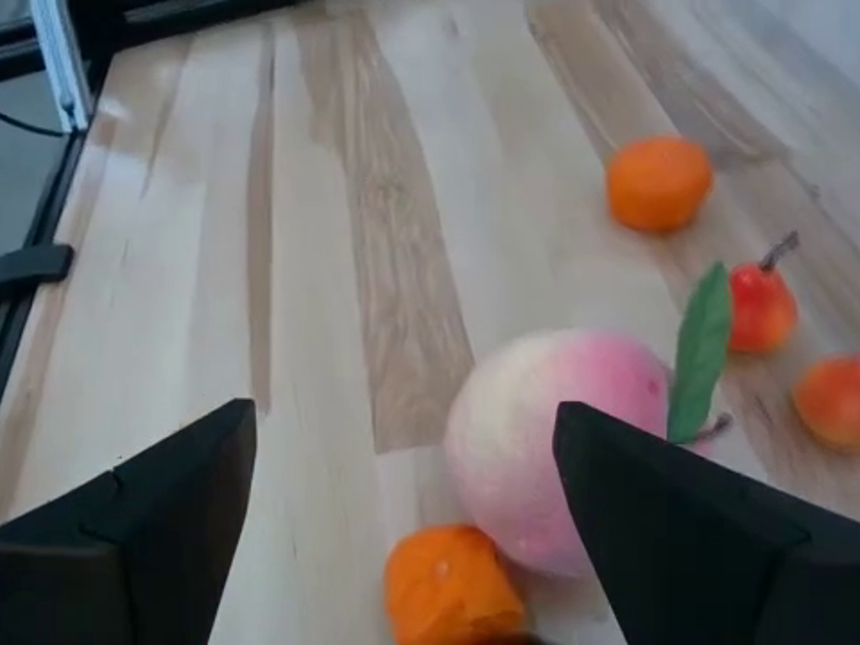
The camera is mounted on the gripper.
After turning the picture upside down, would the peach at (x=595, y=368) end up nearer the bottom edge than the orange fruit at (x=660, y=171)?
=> No
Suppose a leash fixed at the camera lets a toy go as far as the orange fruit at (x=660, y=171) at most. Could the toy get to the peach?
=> Yes
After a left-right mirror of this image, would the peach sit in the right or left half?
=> Left
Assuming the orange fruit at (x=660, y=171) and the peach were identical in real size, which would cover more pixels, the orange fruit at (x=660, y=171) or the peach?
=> The peach
